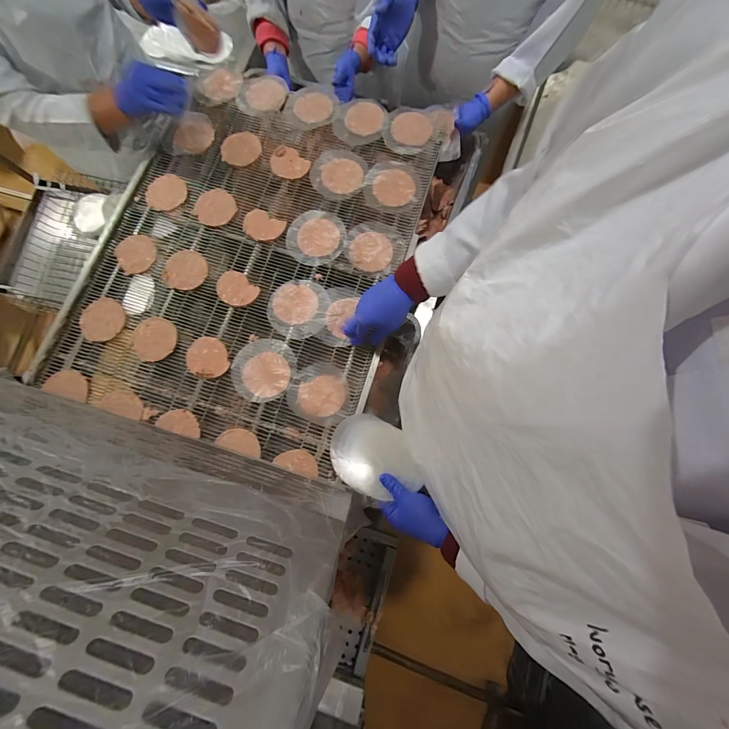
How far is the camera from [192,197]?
2.157 ft

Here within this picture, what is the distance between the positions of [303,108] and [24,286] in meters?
1.041

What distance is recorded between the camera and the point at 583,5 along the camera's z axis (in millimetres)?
631

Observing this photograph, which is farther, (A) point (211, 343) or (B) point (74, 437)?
(A) point (211, 343)

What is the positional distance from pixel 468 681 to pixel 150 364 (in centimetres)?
190.7

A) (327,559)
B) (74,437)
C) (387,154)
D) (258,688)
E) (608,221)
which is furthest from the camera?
(387,154)

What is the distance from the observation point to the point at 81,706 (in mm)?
193

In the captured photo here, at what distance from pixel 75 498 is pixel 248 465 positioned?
18.9 centimetres

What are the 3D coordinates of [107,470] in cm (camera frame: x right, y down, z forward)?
(-28.9, 11.9, 34.6)

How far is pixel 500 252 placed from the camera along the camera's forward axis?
18.0 centimetres

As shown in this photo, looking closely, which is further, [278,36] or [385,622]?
[385,622]

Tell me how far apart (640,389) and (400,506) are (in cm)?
42.7

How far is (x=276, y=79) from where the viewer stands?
2.344 feet

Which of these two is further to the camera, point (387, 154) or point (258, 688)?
point (387, 154)

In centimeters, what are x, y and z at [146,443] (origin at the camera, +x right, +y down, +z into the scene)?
(-29.5, 10.6, 41.6)

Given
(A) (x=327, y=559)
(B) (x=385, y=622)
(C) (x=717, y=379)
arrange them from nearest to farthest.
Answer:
(C) (x=717, y=379), (A) (x=327, y=559), (B) (x=385, y=622)

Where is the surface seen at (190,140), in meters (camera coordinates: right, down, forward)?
(-0.381, -0.488, 0.672)

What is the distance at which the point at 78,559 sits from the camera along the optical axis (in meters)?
0.263

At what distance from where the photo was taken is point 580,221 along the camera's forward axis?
0.486 ft

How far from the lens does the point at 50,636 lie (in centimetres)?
21.8

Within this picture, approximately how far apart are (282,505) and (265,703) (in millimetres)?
169

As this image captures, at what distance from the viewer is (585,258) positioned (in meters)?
0.141

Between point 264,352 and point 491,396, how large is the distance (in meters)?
0.512
